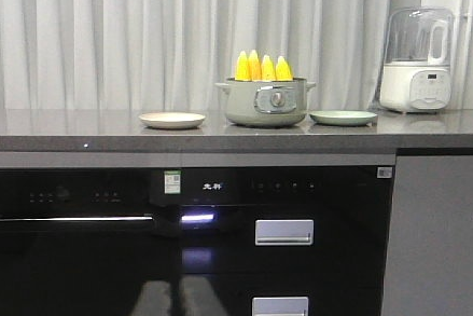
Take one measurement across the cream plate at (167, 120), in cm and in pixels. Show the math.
Physical size ~ 17.3 cm
Endpoints: (141, 120), (203, 120)
Size in the image = 203 - 141 = 62 px
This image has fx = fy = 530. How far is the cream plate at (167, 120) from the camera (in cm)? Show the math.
Distance from the camera = focal length * physical size / size in the image = 530 * 17.3 / 62 = 147.9 cm
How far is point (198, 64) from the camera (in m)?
1.980
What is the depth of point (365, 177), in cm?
146.0
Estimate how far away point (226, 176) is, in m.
1.441
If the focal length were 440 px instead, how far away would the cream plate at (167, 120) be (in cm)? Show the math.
Distance from the camera = focal length * physical size / size in the image = 440 * 17.3 / 62 = 122.8 cm
